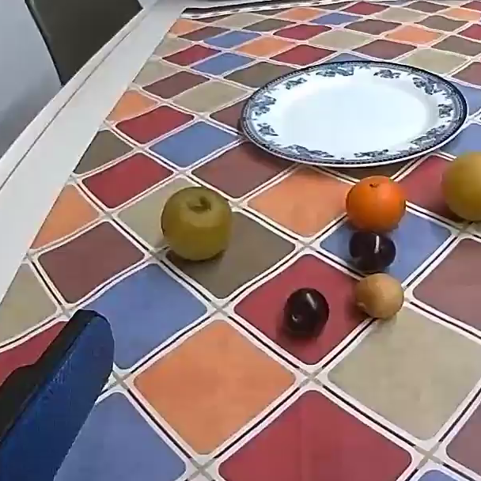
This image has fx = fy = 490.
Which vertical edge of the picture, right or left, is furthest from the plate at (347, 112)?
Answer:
left
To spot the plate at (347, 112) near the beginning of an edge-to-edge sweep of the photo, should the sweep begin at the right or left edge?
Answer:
right
